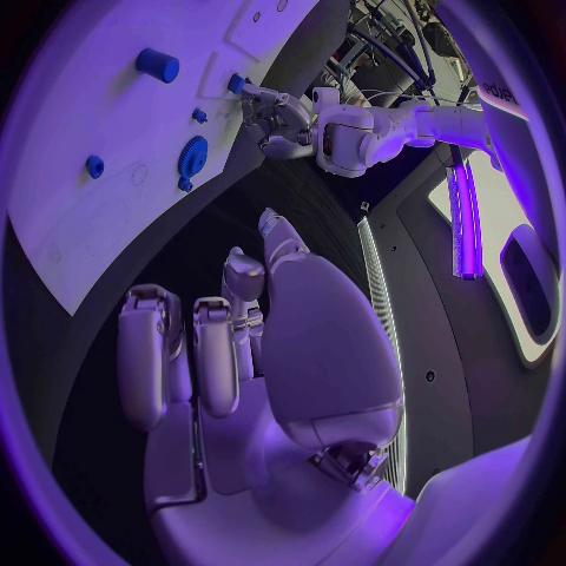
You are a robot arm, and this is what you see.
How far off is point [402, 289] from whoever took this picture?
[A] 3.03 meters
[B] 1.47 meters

[B] 1.47 meters

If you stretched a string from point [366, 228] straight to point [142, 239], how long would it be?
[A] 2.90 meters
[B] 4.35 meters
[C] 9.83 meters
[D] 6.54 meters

[A] 2.90 meters

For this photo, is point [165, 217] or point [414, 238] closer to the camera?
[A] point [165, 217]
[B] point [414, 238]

[A] point [165, 217]

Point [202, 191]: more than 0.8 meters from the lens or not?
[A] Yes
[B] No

[B] No

